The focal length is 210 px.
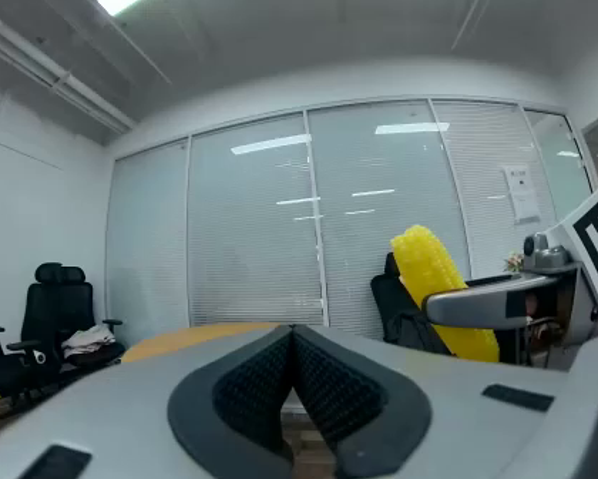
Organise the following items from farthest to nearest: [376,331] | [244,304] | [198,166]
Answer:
[198,166]
[244,304]
[376,331]

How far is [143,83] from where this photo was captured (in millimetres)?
1788

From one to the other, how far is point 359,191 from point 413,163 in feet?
1.526

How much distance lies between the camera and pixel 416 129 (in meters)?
1.411

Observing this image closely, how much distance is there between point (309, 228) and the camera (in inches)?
57.97

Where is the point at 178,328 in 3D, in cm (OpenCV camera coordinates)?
(-97.8, 74.9, 157.2)

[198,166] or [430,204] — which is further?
[198,166]

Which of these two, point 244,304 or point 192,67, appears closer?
point 244,304

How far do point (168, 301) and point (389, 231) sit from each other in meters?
1.796

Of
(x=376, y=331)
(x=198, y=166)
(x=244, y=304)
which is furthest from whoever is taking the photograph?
(x=198, y=166)

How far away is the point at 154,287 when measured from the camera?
163.5 cm

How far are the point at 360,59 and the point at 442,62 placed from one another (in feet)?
2.581

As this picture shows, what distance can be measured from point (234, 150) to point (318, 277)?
1195 millimetres

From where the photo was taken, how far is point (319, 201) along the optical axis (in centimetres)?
147.4

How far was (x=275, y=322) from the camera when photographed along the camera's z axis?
1.453 m

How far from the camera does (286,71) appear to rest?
5.267 ft

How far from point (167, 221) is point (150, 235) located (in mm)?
231

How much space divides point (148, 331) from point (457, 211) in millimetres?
2672

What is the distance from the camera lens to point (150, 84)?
1.855 meters

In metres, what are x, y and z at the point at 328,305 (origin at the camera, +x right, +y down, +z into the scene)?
(0.194, 0.442, 1.403)

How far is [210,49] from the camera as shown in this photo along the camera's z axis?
5.811 feet

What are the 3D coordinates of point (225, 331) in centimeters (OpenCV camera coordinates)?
(-45.8, 58.9, 127.6)

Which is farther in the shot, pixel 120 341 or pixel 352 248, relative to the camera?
pixel 120 341
